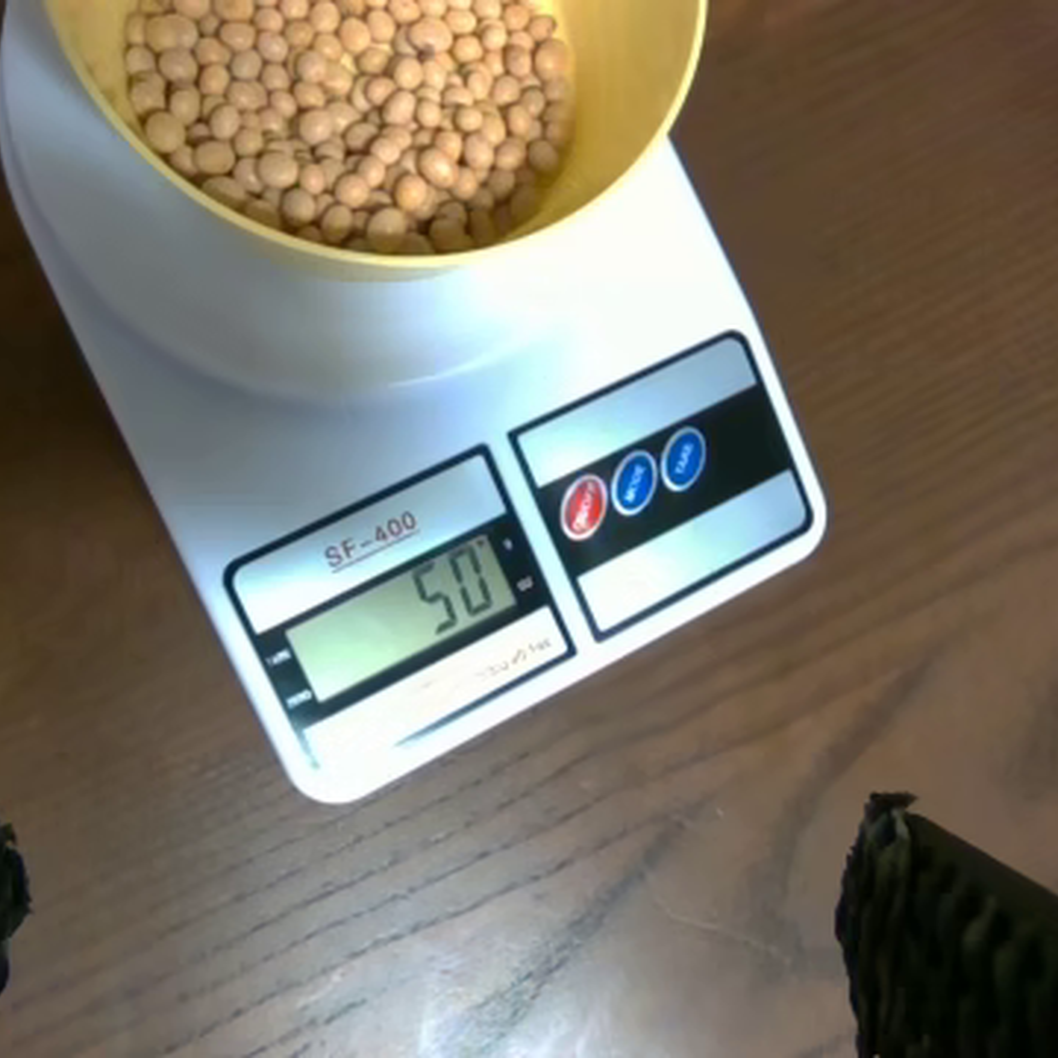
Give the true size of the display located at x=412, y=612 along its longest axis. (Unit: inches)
about 2.0 in
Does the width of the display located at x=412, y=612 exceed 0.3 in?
yep
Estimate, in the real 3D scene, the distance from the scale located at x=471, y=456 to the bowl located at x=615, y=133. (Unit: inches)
about 3.0 in
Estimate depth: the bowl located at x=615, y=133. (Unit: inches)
about 7.6 in
